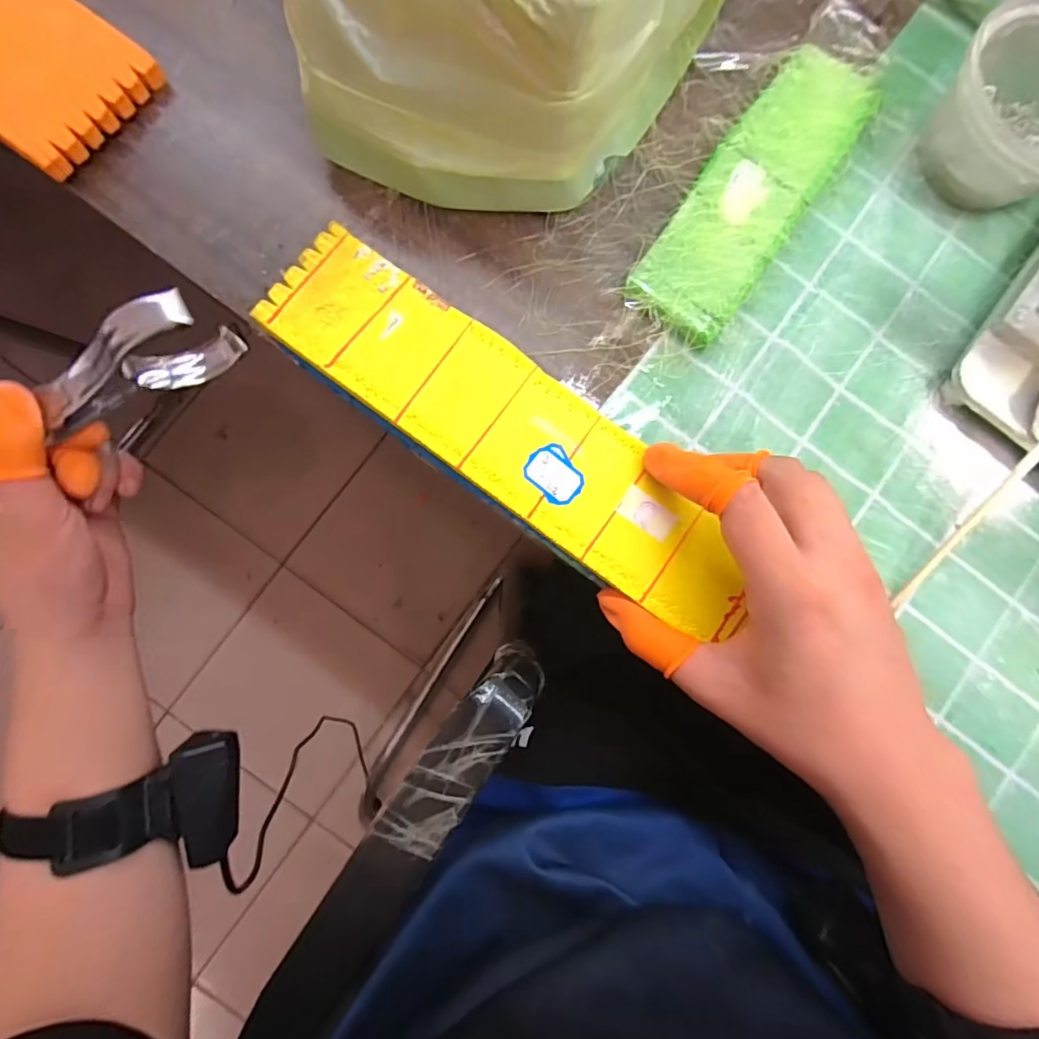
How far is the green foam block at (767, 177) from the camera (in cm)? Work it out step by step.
Opposite edges: (847, 62), (663, 323)
Physical size ≈ 17.6 cm
Apparent size = sqrt((847 - 663)^2 + (323 - 62)^2) = 319 px
Focal length ≈ 530 px
Distance from the camera = focal length * physical size / apparent size = 530 * 17.6 / 319 = 29.2 cm
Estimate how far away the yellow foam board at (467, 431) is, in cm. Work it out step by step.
Opposite edges: (290, 266), (742, 604)
Physical size ≈ 27.4 cm
Apparent size = sqrt((742 - 290)^2 + (604 - 266)^2) = 564 px
Distance from the camera = focal length * physical size / apparent size = 530 * 27.4 / 564 = 25.7 cm
